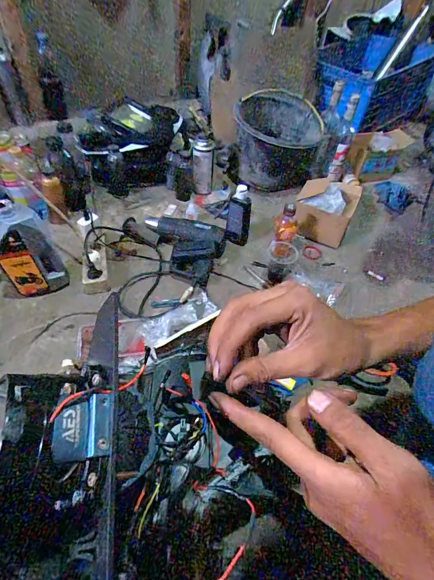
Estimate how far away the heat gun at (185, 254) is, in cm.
82.5
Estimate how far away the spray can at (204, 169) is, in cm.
98.5
